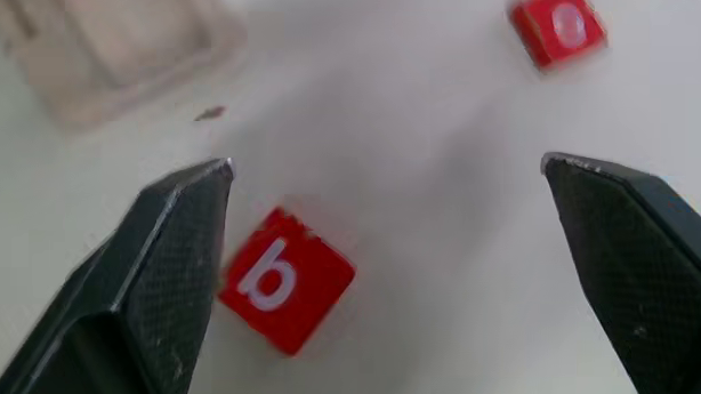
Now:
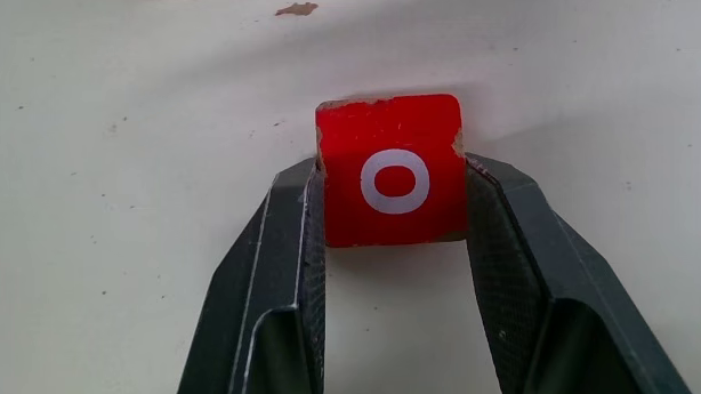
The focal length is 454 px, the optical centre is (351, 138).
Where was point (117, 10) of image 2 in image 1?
[48, 155]
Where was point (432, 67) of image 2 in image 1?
[319, 139]
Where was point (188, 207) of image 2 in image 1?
hidden
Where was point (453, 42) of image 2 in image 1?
[329, 117]
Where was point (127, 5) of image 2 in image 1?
[57, 148]
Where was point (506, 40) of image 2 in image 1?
[365, 107]
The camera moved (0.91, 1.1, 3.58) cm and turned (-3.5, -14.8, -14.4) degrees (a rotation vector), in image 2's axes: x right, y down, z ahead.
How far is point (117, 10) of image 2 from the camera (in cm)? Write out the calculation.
In image 1: (48, 155)
Lens distortion: small
With the camera's turn undone = (48, 155) rotated by (3.5, 14.8, 14.4) degrees = (201, 74)
Disparity in x = 201 − 117 = 84 px
Pixels from centre = 201 − 351 = -150 px
Depth = (focal length × move right − pixels from centre × move ahead) ÷ disparity = (454 × 0.91 − (-150) × 3.58) ÷ 84 = (413.14 − (-537)) ÷ 84 = 950.14 ÷ 84 = 11.3 cm
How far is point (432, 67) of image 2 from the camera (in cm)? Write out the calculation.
In image 1: (319, 139)
Lens distortion: small
With the camera's turn undone = (319, 139) rotated by (3.5, 14.8, 14.4) degrees = (440, 118)
Disparity in y = 118 − 67 = 51 px
Pixels from centre = 118 − 138 = -20 px
Depth = (focal length × move down − pixels from centre × move ahead) ÷ disparity = (454 × 1.1 − (-20) × 3.58) ÷ 51 = (499.4 − (-71.6)) ÷ 51 = 571 ÷ 51 = 11.2 cm
